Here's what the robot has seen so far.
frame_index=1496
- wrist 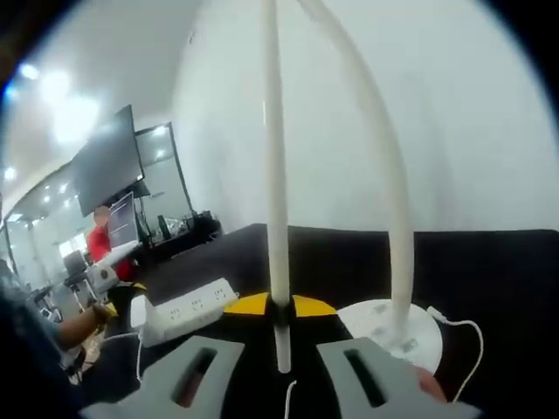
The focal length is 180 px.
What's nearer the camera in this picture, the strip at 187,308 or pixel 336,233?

strip at 187,308

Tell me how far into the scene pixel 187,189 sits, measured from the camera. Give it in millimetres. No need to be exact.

2482

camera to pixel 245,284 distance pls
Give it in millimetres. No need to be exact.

349

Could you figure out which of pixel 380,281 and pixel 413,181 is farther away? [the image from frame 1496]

pixel 413,181

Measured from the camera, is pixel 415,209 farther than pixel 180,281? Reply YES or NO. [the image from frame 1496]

NO

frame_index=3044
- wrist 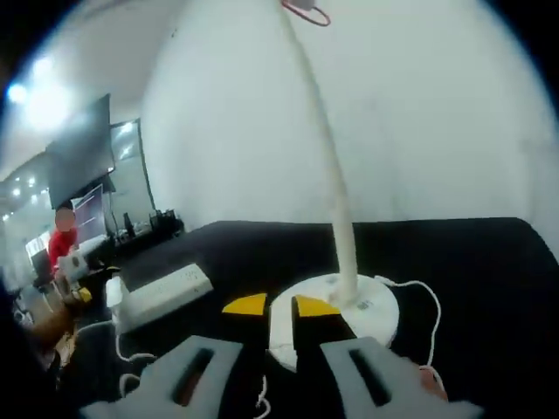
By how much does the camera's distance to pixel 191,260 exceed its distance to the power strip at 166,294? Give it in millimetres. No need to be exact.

202

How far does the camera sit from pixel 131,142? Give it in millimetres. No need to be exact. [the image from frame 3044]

2032

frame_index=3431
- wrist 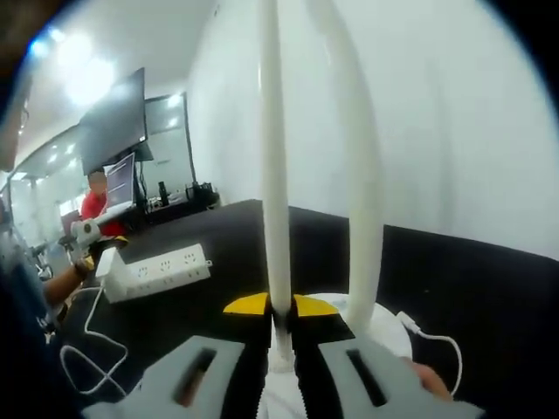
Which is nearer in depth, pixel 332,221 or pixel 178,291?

pixel 178,291

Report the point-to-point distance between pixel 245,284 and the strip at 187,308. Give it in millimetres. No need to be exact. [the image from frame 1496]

132

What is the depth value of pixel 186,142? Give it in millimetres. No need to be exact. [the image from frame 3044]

950

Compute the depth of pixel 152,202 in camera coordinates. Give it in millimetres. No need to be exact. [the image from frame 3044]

2289

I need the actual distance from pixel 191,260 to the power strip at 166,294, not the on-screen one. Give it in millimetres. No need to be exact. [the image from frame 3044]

208

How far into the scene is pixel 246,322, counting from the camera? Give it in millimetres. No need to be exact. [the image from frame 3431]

75

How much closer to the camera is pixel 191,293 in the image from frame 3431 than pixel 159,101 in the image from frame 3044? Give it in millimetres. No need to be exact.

963

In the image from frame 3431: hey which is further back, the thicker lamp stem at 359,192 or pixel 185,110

pixel 185,110

